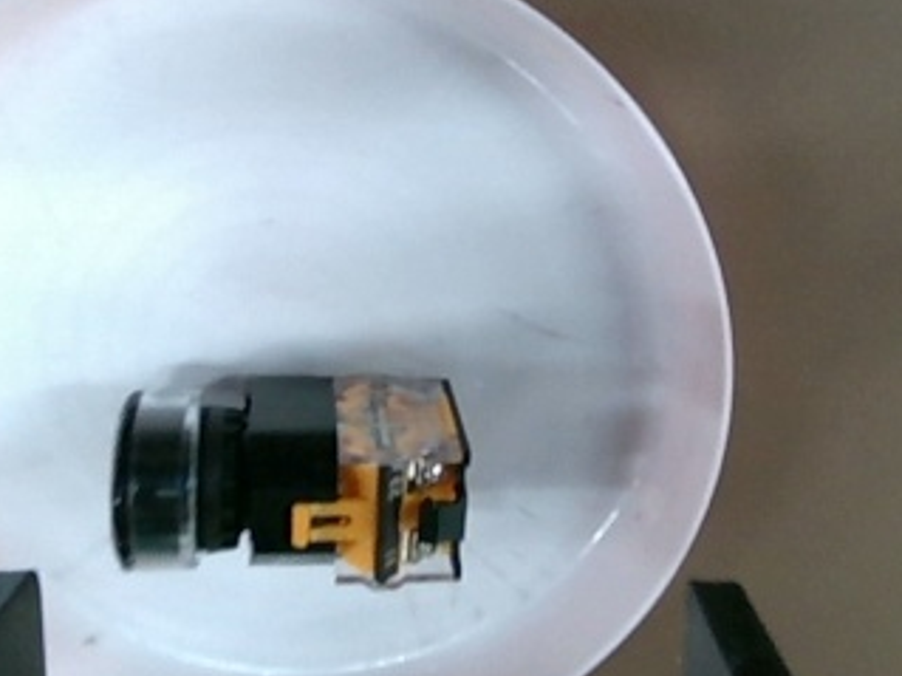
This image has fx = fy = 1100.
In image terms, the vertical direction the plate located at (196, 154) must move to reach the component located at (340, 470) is down.
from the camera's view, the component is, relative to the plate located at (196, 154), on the right.
